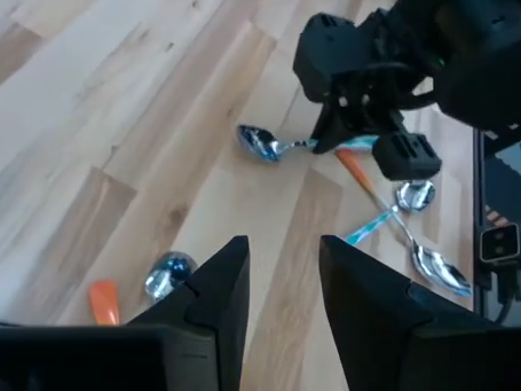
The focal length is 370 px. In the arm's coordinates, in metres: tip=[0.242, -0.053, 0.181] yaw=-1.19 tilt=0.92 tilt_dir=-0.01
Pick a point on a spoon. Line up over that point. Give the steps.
Spoon: pixel (259, 140)
Spot straight below the gripper: (148, 327)
Offset right in the image ~ 0.083 m
Offset up in the image ~ 0.175 m
Image right, in the arm's axes = (cos(yaw), sin(yaw)) = (cos(-1.19), sin(-1.19)) = (0.372, -0.928)
Image up, in the arm's axes = (-sin(yaw), cos(yaw)) = (0.928, 0.372)
Move = offset right * image right + offset up * image up = 0.083 * (0.372, -0.928) + 0.175 * (0.928, 0.372) = (0.193, -0.012) m
New position = tip + move = (0.242, -0.053) + (0.193, -0.012) = (0.435, -0.065) m
Length of the move = sqrt(0.193**2 + (-0.012)**2) = 0.193 m
Lined up to begin with (within 0.02 m)? 0.193 >= 0.02, so no
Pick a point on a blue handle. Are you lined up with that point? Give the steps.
Blue handle: pixel (363, 232)
Spot straight below the gripper: (148, 327)
Offset right in the image ~ 0.202 m
Offset up in the image ~ 0.100 m
Image right, in the arm's axes = (cos(yaw), sin(yaw)) = (cos(-1.19), sin(-1.19)) = (0.372, -0.928)
Image up, in the arm's axes = (-sin(yaw), cos(yaw)) = (0.928, 0.372)
Move = offset right * image right + offset up * image up = 0.202 * (0.372, -0.928) + 0.100 * (0.928, 0.372) = (0.168, -0.150) m
New position = tip + move = (0.242, -0.053) + (0.168, -0.150) = (0.410, -0.203) m
Length of the move = sqrt(0.168**2 + (-0.150)**2) = 0.225 m
Lined up (within 0.02 m)? 0.225 >= 0.02, so no
